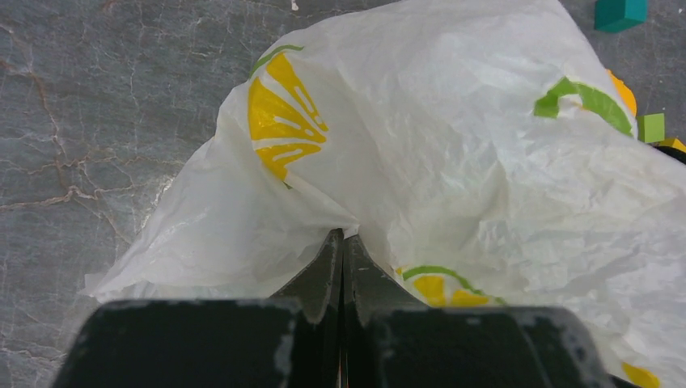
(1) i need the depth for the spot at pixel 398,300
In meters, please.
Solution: I'd estimate 0.079 m.
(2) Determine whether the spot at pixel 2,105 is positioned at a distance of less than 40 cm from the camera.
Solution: yep
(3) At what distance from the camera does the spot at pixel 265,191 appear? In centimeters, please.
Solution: It's roughly 16.2 cm from the lens.
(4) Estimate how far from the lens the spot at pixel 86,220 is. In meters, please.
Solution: Somewhere near 0.194 m.
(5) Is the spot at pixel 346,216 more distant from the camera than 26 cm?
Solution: nope
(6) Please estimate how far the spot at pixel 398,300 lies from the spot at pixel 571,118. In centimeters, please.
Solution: Around 10.1 cm, point to point.
